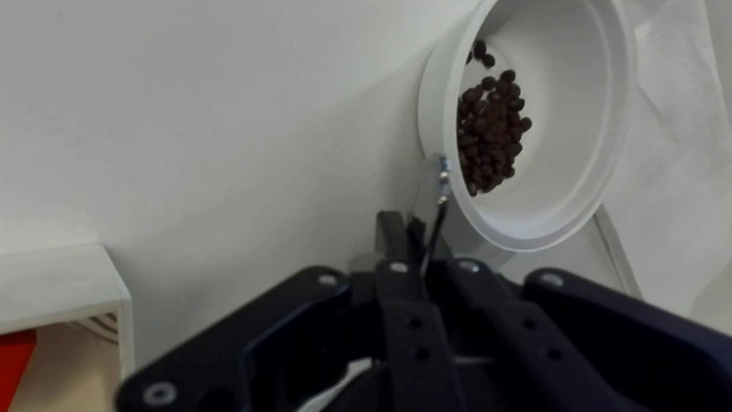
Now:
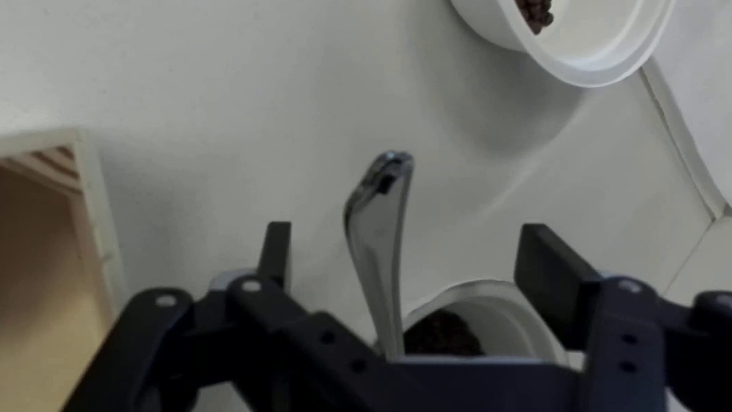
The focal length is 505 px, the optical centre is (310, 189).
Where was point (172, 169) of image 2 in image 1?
[179, 280]
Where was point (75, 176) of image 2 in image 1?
[115, 332]
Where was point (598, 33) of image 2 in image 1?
[546, 196]
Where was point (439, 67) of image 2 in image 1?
[410, 206]
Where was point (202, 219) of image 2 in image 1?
[196, 319]
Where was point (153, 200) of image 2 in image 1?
[160, 303]
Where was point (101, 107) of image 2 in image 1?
[133, 233]
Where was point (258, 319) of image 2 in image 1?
on the gripper
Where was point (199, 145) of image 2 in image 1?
[203, 263]
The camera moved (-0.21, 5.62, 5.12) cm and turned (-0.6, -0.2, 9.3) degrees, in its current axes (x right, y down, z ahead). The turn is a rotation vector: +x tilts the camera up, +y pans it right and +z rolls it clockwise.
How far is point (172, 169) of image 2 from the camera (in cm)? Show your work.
Match in image 1: (179, 280)
Lens distortion: small
Corrected for the turn = (179, 280) rotated by (0.6, 0.2, -9.3) degrees = (197, 294)
Shift in y = 294 - 169 = 125 px
Pixels from centre = 294 - 189 = 105 px
Depth = (focal length * move down - pixels from centre * move ahead) / shift = (505 * 5.62 - 105 * 5.12) / 125 = (2838.1 - 537.6) / 125 = 2300.5 / 125 = 18.4 cm
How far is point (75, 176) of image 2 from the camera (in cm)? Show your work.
Match in image 1: (115, 332)
Lens distortion: small
Corrected for the turn = (115, 332) rotated by (0.6, 0.2, -9.3) degrees = (143, 355)
Shift in y = 355 - 176 = 179 px
Pixels from centre = 355 - 189 = 166 px
Depth = (focal length * move down - pixels from centre * move ahead) / shift = (505 * 5.62 - 166 * 5.12) / 179 = (2838.1 - 849.92) / 179 = 1988.18 / 179 = 11.1 cm
